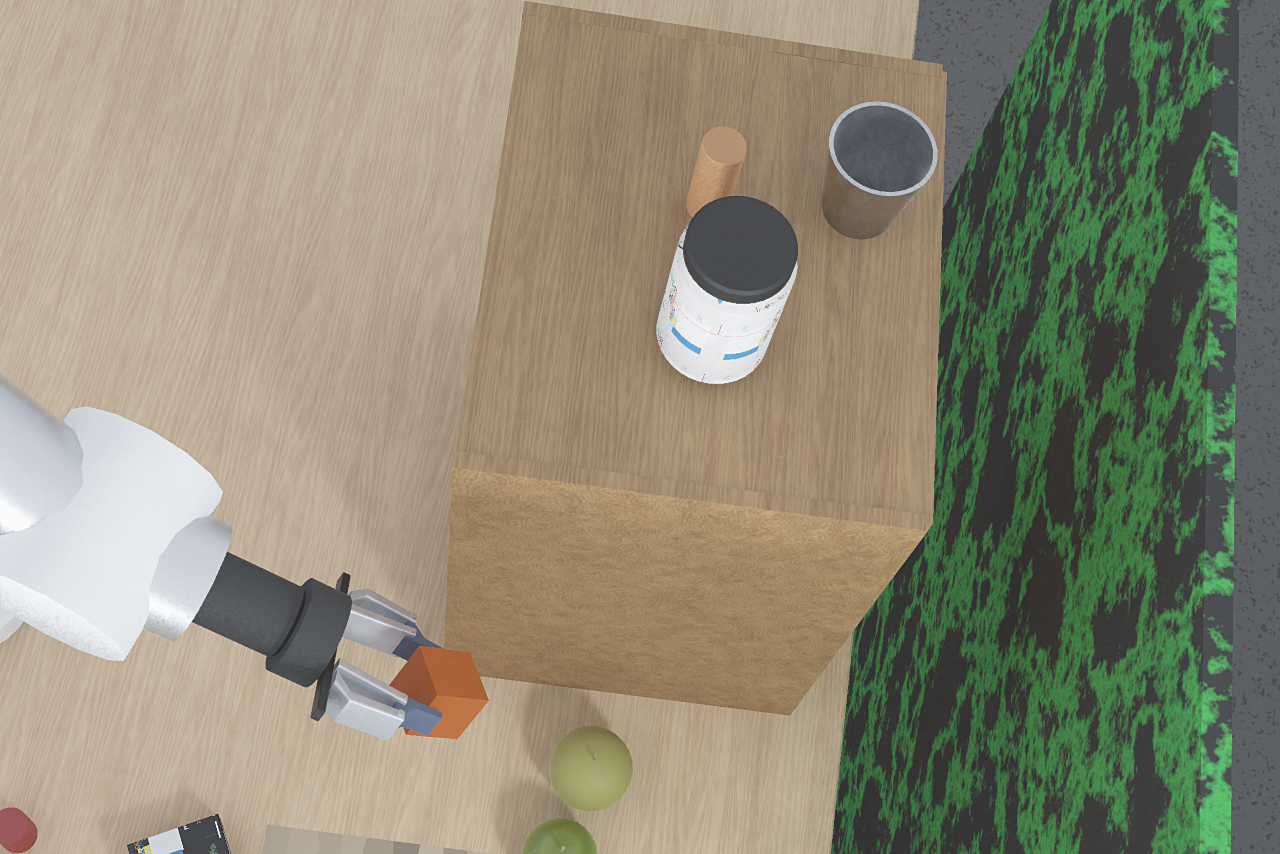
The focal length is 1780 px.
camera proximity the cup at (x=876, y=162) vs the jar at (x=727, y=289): The jar.
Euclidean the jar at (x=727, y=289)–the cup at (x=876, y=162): 0.23 m.
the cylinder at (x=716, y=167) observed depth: 1.17 m.
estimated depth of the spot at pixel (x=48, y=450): 1.04 m.
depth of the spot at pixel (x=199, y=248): 1.70 m.
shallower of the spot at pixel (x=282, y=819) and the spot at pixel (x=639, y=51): The spot at pixel (x=639, y=51).
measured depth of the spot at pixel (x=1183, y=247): 1.35 m.
